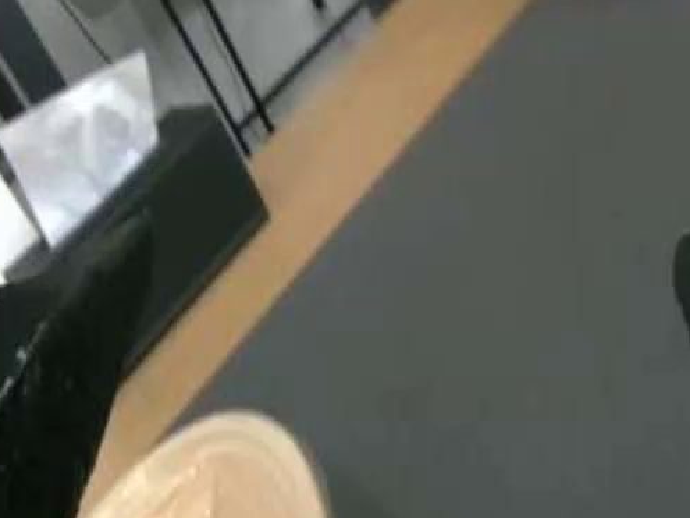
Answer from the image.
Of point (x=523, y=244) and point (x=131, y=117), the one with the larger depth is point (x=131, y=117).
The picture puts point (x=515, y=9) at a depth of 60.5 centimetres.
The nearer to the camera, of point (x=164, y=507) and point (x=188, y=20), is point (x=164, y=507).
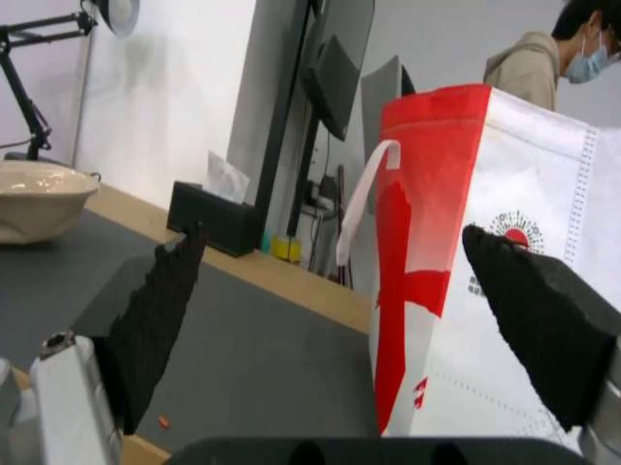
Of point (x=512, y=31) and point (x=74, y=62), the one with the larger depth is point (x=512, y=31).
The picture puts point (x=53, y=130) at a depth of 99.6 centimetres.
The nearer to the camera, of point (x=599, y=393) and point (x=558, y=52), is point (x=599, y=393).
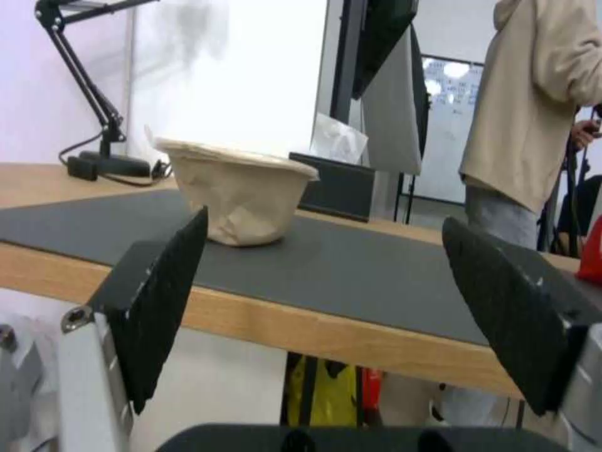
Of point (x=165, y=48) and point (x=184, y=176), the one with the larger depth is point (x=165, y=48).
The picture puts point (x=77, y=177) at a depth of 52.7 centimetres.
The nearer to the camera, of point (x=164, y=40) and point (x=79, y=188), is point (x=79, y=188).
